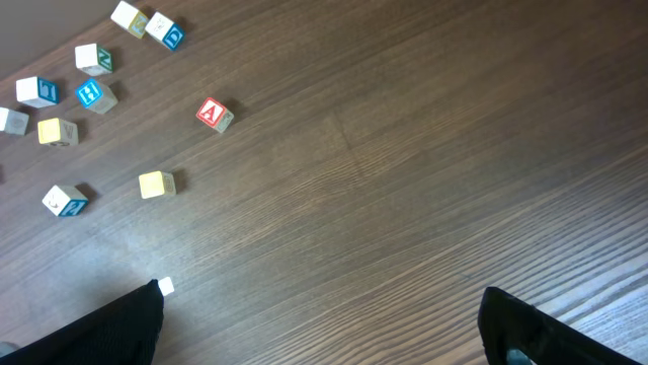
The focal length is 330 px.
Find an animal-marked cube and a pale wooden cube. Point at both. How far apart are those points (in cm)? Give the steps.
Animal-marked cube: at (95, 95), depth ~ 43.1 cm
Pale wooden cube: at (57, 130), depth ~ 43.0 cm
Offset across the image ~ 6.8 cm
Depth offset = 43.1 - 43.0 = 0.1 cm
Total distance = sqrt(offset across the image**2 + depth offset**2) = sqrt(6.8**2 + 0.1**2) = 6.8 cm
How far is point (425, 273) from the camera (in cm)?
40.2
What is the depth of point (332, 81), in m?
0.438
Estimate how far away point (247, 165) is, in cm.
43.5
